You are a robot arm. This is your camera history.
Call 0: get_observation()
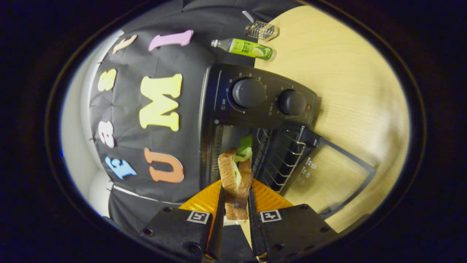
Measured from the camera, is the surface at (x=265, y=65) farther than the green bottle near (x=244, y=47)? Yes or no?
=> Yes
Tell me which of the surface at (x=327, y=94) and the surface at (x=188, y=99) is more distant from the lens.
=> The surface at (x=188, y=99)
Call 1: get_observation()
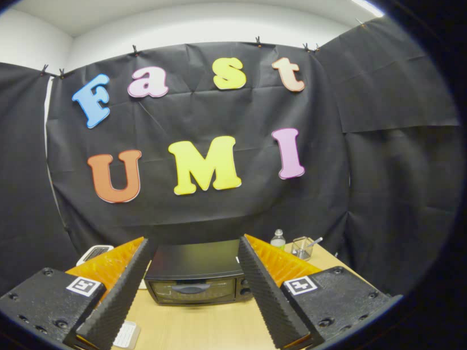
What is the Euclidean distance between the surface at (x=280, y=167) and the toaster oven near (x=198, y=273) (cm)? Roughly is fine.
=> 76cm
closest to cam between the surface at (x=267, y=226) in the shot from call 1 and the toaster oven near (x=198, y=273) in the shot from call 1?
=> The toaster oven near (x=198, y=273) in the shot from call 1
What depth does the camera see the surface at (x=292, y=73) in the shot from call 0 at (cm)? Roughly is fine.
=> 24cm
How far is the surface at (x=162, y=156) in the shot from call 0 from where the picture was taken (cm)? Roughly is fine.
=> 64cm
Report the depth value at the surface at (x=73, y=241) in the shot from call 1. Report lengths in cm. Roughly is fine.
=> 75cm
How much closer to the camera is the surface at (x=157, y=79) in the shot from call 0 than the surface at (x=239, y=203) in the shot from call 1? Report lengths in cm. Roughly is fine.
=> 47cm
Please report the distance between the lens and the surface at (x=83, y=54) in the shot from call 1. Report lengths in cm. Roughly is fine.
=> 72cm
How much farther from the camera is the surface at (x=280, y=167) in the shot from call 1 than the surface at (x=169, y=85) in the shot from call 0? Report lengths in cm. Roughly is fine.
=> 48cm
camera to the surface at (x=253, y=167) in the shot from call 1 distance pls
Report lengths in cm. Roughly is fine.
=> 100cm
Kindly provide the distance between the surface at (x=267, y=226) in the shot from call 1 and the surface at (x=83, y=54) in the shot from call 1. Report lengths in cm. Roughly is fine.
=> 194cm
